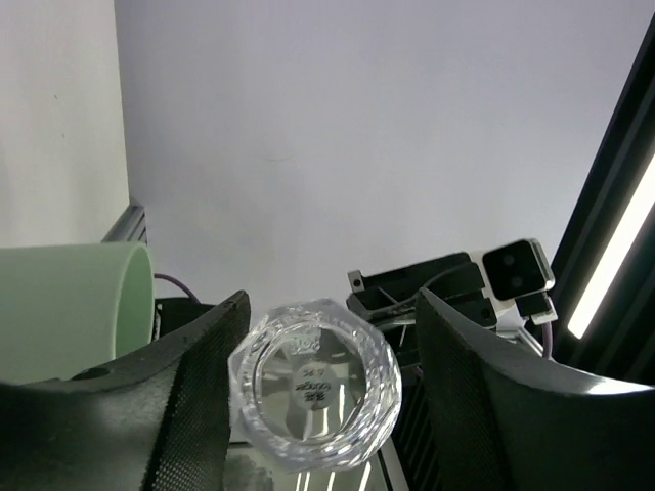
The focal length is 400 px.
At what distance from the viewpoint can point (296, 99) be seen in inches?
27.54

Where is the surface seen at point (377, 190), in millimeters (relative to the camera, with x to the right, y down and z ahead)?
(88, -113, 805)

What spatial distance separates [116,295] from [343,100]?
60.8 cm

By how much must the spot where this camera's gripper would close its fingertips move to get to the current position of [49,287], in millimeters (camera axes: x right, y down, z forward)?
(-130, 0, 35)

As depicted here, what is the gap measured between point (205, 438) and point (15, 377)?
0.142m

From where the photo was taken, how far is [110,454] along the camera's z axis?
0.064m

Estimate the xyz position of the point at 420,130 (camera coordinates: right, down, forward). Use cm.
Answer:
(16.5, -22.2, 76.0)

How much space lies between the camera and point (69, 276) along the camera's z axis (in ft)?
0.619

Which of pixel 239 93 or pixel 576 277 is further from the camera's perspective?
pixel 576 277

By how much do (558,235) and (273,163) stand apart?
0.678m

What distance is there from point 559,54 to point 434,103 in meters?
0.249

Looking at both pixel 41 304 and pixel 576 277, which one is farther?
pixel 576 277

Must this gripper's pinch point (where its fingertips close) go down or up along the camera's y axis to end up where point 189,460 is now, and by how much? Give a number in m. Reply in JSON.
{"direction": "down", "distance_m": 0.032}

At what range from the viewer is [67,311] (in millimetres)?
181

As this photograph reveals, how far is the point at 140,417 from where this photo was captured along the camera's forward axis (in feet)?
0.237

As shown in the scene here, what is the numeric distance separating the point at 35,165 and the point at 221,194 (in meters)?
0.409

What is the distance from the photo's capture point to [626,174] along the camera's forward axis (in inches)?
77.78

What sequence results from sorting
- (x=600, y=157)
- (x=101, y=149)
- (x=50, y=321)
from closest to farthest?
1. (x=50, y=321)
2. (x=101, y=149)
3. (x=600, y=157)

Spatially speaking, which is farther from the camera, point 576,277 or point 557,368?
point 576,277

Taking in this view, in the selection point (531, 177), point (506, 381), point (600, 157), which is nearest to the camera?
point (506, 381)

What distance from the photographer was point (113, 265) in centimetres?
19.7

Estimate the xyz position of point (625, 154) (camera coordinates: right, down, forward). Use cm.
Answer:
(146.1, -46.0, 197.9)

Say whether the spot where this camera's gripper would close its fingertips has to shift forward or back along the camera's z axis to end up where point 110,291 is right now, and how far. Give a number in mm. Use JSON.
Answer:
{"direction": "forward", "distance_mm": 38}

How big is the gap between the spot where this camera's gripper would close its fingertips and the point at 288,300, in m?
0.756

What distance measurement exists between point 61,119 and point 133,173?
32.5 centimetres

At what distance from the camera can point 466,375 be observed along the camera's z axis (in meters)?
0.085

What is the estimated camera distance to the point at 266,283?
0.863 meters
